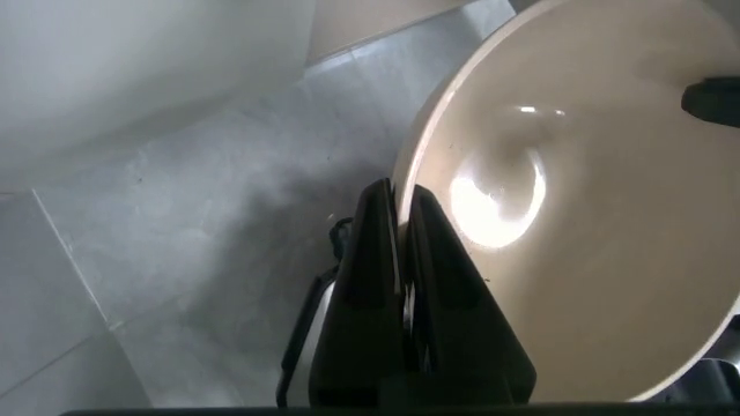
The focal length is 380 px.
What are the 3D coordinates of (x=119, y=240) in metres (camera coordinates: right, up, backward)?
(-0.388, -0.045, -0.579)

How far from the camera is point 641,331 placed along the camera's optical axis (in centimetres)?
14.5

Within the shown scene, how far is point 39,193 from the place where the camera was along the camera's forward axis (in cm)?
54.5

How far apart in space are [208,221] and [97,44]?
399 millimetres

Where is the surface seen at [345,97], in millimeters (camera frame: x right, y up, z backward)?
(-41, 197, -647)

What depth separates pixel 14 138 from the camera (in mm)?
304

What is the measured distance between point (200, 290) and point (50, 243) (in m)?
0.217

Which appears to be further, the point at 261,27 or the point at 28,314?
the point at 28,314

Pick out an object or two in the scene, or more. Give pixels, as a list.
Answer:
- bowl [578, 197]

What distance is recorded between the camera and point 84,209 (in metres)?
0.562

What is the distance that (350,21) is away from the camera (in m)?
0.518

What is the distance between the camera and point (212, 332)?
638 mm

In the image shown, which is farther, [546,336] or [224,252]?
[224,252]

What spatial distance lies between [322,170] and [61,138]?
37.0 cm

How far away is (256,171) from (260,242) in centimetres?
12.0

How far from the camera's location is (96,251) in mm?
570

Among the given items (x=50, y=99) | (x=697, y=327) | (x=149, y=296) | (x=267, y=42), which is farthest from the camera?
(x=149, y=296)

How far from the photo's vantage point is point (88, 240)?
0.566m
